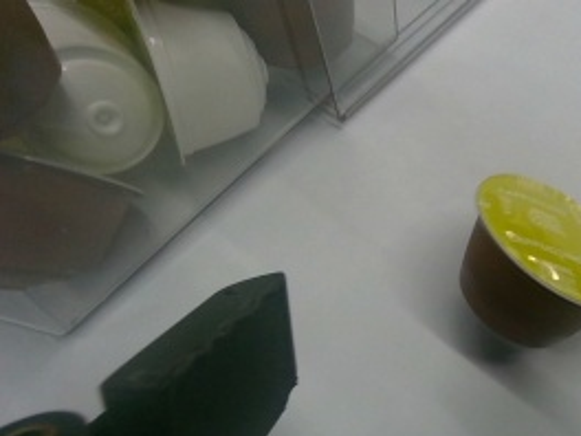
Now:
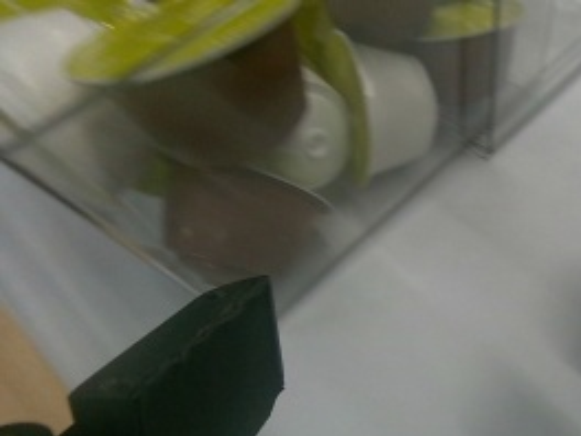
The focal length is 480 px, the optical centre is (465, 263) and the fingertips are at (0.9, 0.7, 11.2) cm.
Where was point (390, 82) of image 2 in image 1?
[191, 45]
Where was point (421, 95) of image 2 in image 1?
[234, 59]
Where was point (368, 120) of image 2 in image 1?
[162, 89]
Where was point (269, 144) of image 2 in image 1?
[17, 122]
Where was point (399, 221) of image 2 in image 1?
[238, 199]
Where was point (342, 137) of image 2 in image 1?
[146, 109]
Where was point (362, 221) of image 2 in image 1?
[195, 200]
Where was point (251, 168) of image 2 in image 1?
[11, 154]
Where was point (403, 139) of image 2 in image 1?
[221, 111]
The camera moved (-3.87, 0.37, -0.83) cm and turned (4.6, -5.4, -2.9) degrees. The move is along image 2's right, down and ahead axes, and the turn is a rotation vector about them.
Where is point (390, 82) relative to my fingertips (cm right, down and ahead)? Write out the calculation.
In image 1: (191, 45)
Lens distortion: small
Without the rotation = (191, 45) rotated by (-4.6, 5.4, 2.9) degrees = (265, 87)
Parallax in x = 265 - 390 = -125 px
Pixels from centre = 265 - 465 = -200 px
Depth = (focal length · move right - pixels from centre · move ahead) / parallax = (480 · (-3.87) - (-200) · (-0.83)) / (-125) = (-1857.6 - 166) / (-125) = -2023.6 / (-125) = 16.2 cm
Right of the camera = (x - centre x) · depth / focal length = (390 - 465) · 16.2 / 480 = -2.5 cm
Down from the camera = (y - centre y) · depth / focal length = (82 - 263) · 16.2 / 480 = -6.1 cm
From the fingertips = (right, down, depth) - fingertips = (-2.5, -6.1, 16.2) - (0.9, 0.7, 11.2) = (-3.4, -6.8, 5.0) cm
Between the fingers? no
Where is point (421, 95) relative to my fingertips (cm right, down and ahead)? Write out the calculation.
In image 1: (234, 59)
Lens distortion: small
Without the rotation = (234, 59) rotated by (-4.6, 5.4, 2.9) degrees = (302, 100)
Parallax in x = 302 - 421 = -119 px
Pixels from centre = 302 - 465 = -163 px
Depth = (focal length · move right - pixels from centre · move ahead) / parallax = (480 · (-3.87) - (-163) · (-0.83)) / (-119) = (-1857.6 - 135.29) / (-119) = -1992.89 / (-119) = 16.7 cm
Right of the camera = (x - centre x) · depth / focal length = (421 - 465) · 16.7 / 480 = -1.5 cm
Down from the camera = (y - centre y) · depth / focal length = (95 - 263) · 16.7 / 480 = -5.8 cm
From the fingertips = (right, down, depth) - fingertips = (-1.5, -5.8, 16.7) - (0.9, 0.7, 11.2) = (-2.4, -6.5, 5.5) cm
Between the fingers? no
